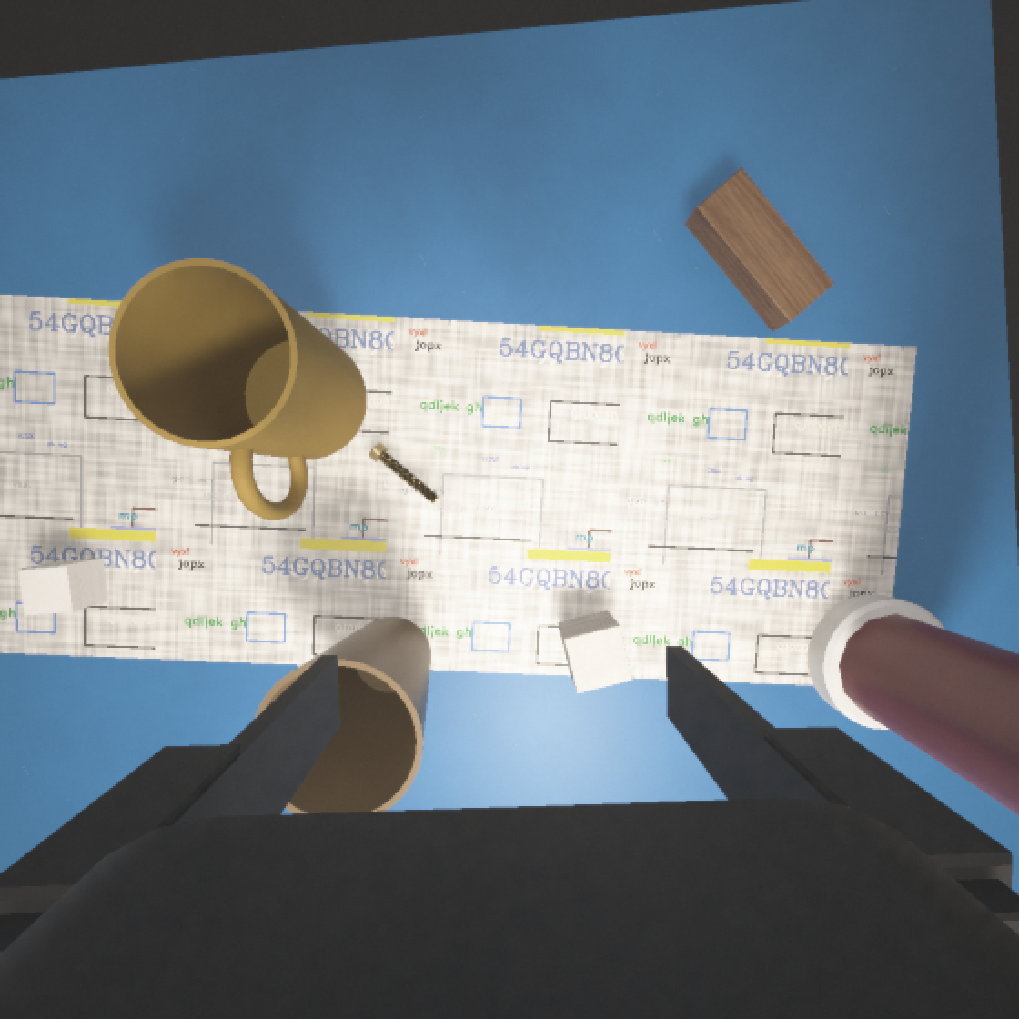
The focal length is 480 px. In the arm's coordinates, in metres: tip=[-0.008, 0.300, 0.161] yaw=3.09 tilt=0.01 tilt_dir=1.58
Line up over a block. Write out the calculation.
Block: pixel (595, 652)
Spot straight below the gripper: (501, 575)
Offset right in the picture ≈ 0.058 m
Offset up in the picture ≈ -0.042 m
Picture right, in the arm's axes = (cos(yaw), sin(yaw)) = (cos(3.09), sin(3.09)) = (-0.999, 0.052)
Picture up, in the arm's axes = (-sin(yaw), cos(yaw)) = (-0.052, -0.999)
Move = offset right × picture right + offset up × picture up = 0.058 × (-0.999, 0.052) + (-0.042) × (-0.052, -0.999) = (-0.056, 0.045) m
Goal = tip + move = (-0.008, 0.300) + (-0.056, 0.045) = (-0.064, 0.345) m
Distance to move = √((-0.056)² + 0.045²) = 0.072 m
Lined up before moving (within 0.02 m)? 0.072 ≥ 0.02, so no
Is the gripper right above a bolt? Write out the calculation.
Bolt: pixel (401, 472)
Spot straight below the gripper: (501, 575)
Offset right in the picture ≈ -0.066 m
Offset up in the picture ≈ 0.073 m
Picture right, in the arm's axes = (cos(yaw), sin(yaw)) = (cos(3.09), sin(3.09)) = (-0.999, 0.052)
Picture up, in the arm's axes = (-sin(yaw), cos(yaw)) = (-0.052, -0.999)
Move = offset right × picture right + offset up × picture up = -0.066 × (-0.999, 0.052) + 0.073 × (-0.052, -0.999) = (0.062, -0.076) m
Goal = tip + move = (-0.008, 0.300) + (0.062, -0.076) = (0.054, 0.224) m
Distance to move = √(0.062² + (-0.076)²) = 0.098 m
Lined up (within 0.02 m)? 0.098 ≥ 0.02, so no
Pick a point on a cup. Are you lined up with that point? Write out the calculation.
Cup: pixel (370, 719)
Spot straight below the gripper: (501, 575)
Offset right in the picture ≈ -0.084 m
Offset up in the picture ≈ -0.082 m
Picture right, in the arm's axes = (cos(yaw), sin(yaw)) = (cos(3.09), sin(3.09)) = (-0.999, 0.052)
Picture up, in the arm's axes = (-sin(yaw), cos(yaw)) = (-0.052, -0.999)
Move = offset right × picture right + offset up × picture up = -0.084 × (-0.999, 0.052) + (-0.082) × (-0.052, -0.999) = (0.088, 0.078) m
Goal = tip + move = (-0.008, 0.300) + (0.088, 0.078) = (0.080, 0.378) m
Distance to move = √(0.088² + 0.078²) = 0.118 m
Lined up (within 0.02 m)? 0.118 ≥ 0.02, so no
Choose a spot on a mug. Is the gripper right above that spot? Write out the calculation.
Mug: pixel (233, 373)
Spot straight below the gripper: (501, 575)
Offset right in the picture ≈ -0.167 m
Offset up in the picture ≈ 0.136 m
Picture right, in the arm's axes = (cos(yaw), sin(yaw)) = (cos(3.09), sin(3.09)) = (-0.999, 0.052)
Picture up, in the arm's axes = (-sin(yaw), cos(yaw)) = (-0.052, -0.999)
Move = offset right × picture right + offset up × picture up = -0.167 × (-0.999, 0.052) + 0.136 × (-0.052, -0.999) = (0.160, -0.145) m
Goal = tip + move = (-0.008, 0.300) + (0.160, -0.145) = (0.152, 0.155) m
Distance to move = √(0.160² + (-0.145)²) = 0.216 m
Lined up (within 0.02 m)? 0.216 ≥ 0.02, so no
